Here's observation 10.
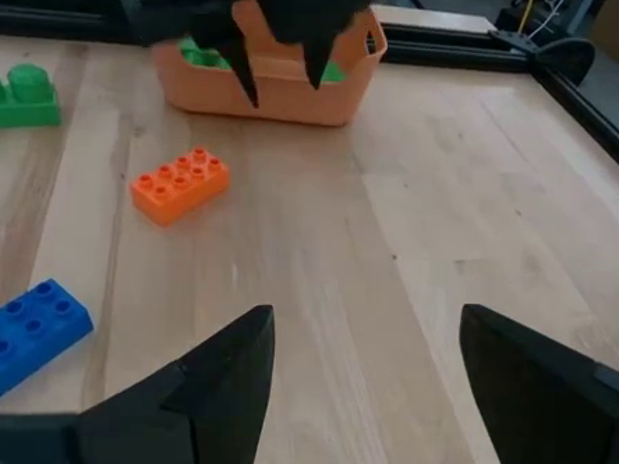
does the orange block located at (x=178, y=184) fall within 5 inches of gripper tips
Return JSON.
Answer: {"estimate": false}
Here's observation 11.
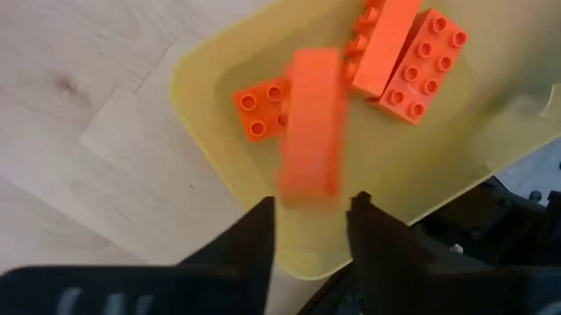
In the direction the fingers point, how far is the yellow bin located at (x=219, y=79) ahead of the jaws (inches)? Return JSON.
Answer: {"estimate_in": 3.7}
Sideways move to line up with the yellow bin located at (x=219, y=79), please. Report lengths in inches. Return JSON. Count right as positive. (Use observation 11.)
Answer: {"right_in": -2.0}
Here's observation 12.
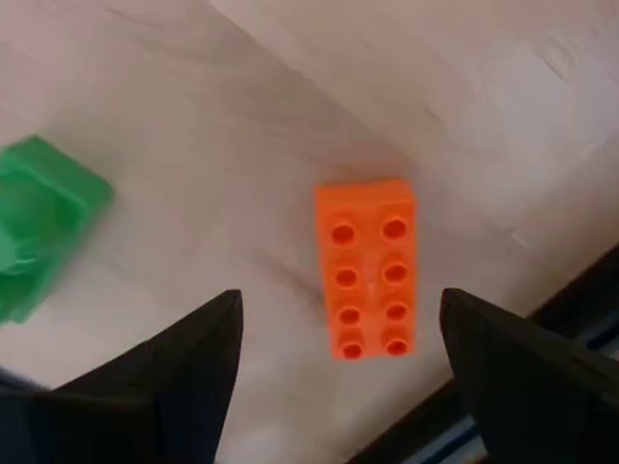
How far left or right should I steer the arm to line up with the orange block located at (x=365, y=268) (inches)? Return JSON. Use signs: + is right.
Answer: {"right_in": 0.4}
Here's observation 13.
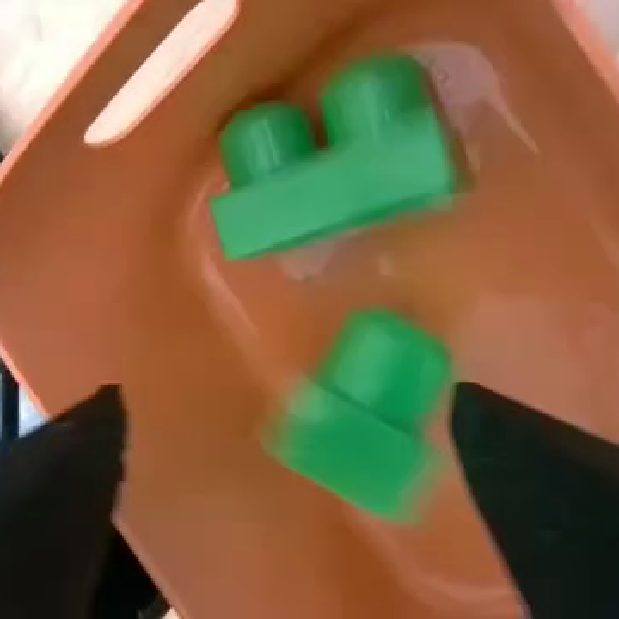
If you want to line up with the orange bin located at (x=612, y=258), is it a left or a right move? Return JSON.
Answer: {"estimate": "right"}
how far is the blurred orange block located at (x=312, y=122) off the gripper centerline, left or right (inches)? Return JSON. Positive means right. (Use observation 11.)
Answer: {"right_in": 0.1}
